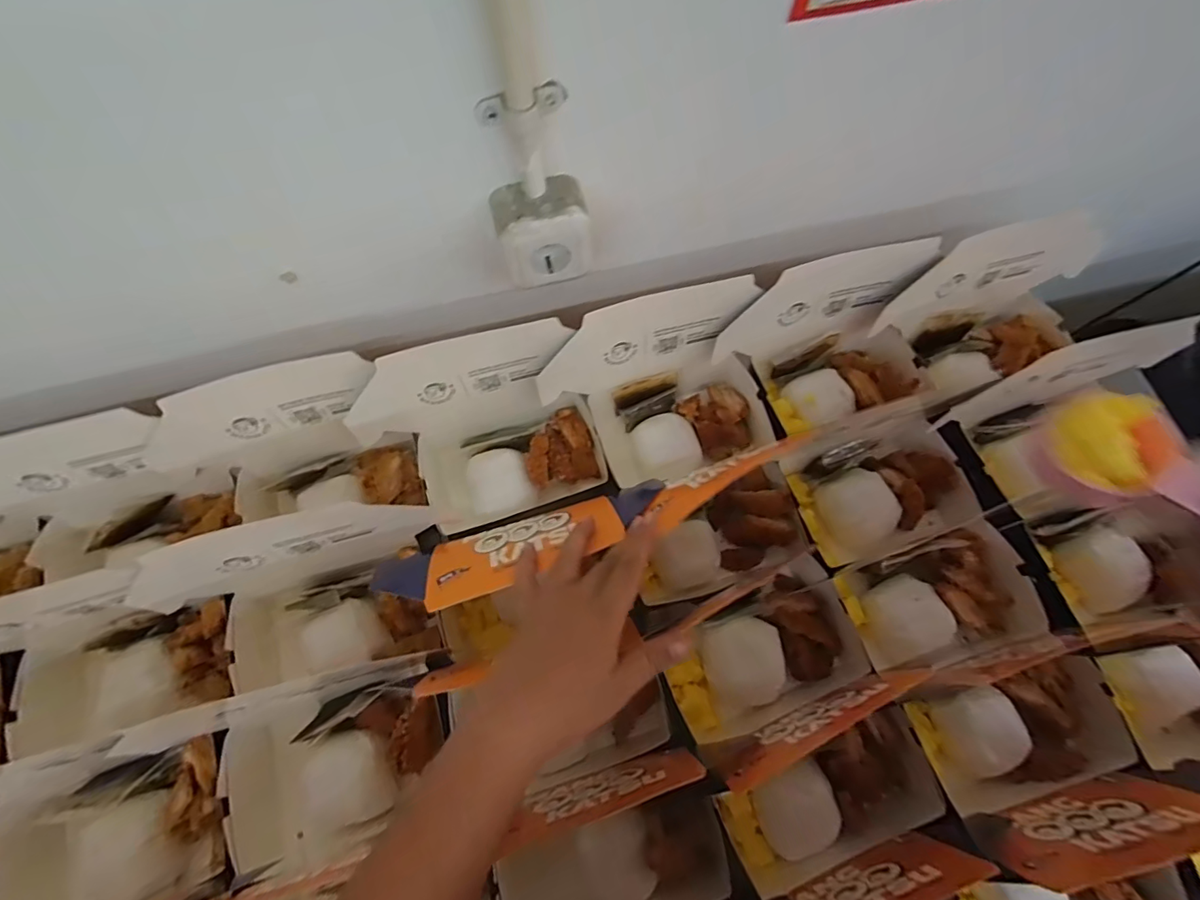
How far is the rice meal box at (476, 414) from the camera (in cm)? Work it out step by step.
Edge pixels: (346, 418), (606, 480)
Real span ≈ 28.1 cm
Span in the image = √((606 - 346)² + (480 - 418)²) = 267 px
Focal length ≈ 500 px
Depth = focal length · real span / span in the image = 500 · 28.1 / 267 = 52.6 cm
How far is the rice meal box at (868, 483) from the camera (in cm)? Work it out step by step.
Edge pixels: (801, 516), (954, 454)
Real span ≈ 18.3 cm
Span in the image = √((954 - 801)² + (516 - 454)²) = 165 px
Depth = focal length · real span / span in the image = 500 · 18.3 / 165 = 55.5 cm
